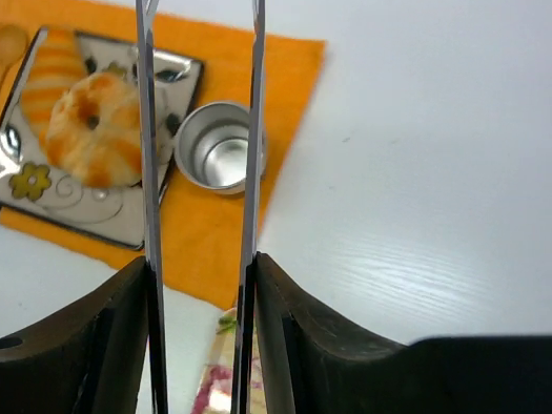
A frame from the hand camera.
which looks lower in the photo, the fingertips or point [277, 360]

point [277, 360]

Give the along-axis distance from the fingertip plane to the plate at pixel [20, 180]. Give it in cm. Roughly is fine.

23

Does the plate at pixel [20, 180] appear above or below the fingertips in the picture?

above

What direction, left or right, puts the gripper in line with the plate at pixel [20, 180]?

left

